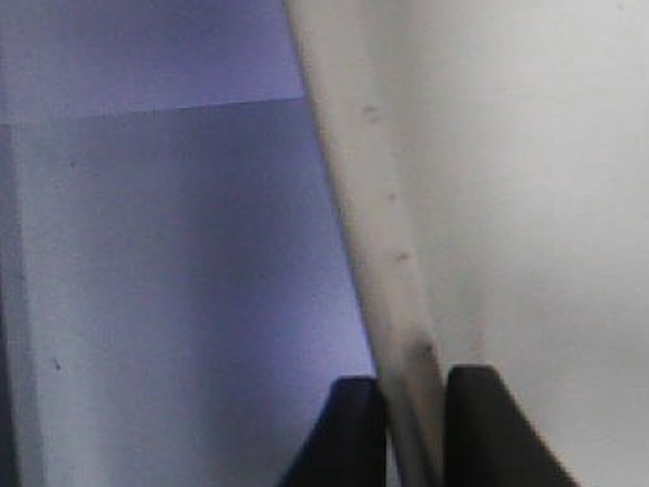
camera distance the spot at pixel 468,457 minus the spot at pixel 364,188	-4 centimetres
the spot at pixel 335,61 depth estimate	13 centimetres
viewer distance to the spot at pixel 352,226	14 centimetres
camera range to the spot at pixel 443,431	11 centimetres
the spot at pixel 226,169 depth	105 centimetres
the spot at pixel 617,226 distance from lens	13 centimetres
